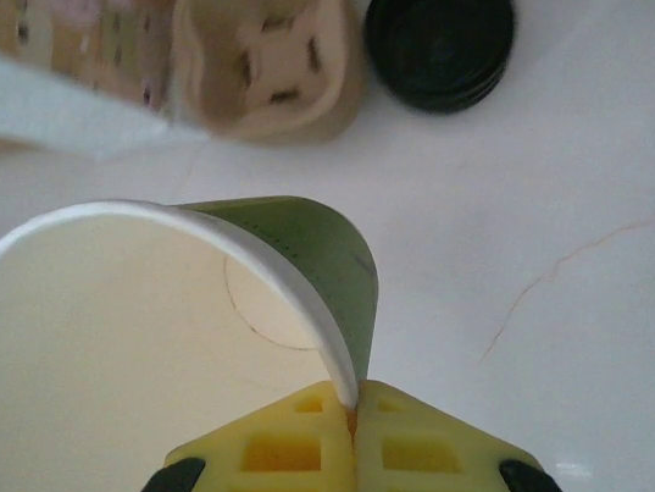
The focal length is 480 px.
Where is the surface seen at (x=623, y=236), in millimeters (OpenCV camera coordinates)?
(195, -6, 305)

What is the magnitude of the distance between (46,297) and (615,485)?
14.14 inches

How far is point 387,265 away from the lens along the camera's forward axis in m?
0.35

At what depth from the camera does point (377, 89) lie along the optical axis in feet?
1.13

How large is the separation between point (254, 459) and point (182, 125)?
309mm

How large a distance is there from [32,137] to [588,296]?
0.39 metres

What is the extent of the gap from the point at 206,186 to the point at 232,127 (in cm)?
11.3

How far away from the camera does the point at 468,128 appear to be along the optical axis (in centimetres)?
32.9

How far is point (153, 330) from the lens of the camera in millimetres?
146

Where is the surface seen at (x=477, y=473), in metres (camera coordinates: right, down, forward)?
(0.019, 0.029, 0.061)

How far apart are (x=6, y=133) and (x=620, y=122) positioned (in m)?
0.40

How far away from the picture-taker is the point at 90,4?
247 millimetres

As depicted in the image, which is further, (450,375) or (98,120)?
(450,375)

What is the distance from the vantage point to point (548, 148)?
1.034 feet

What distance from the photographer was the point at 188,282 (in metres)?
0.16

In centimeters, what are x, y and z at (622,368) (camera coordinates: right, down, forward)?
(19.6, 8.1, 31.0)

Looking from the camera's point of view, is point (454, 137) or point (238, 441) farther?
point (454, 137)

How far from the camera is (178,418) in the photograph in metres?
0.14

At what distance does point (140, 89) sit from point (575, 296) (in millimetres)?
308

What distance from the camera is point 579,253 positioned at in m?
0.31

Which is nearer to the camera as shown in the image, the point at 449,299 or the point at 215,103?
the point at 215,103
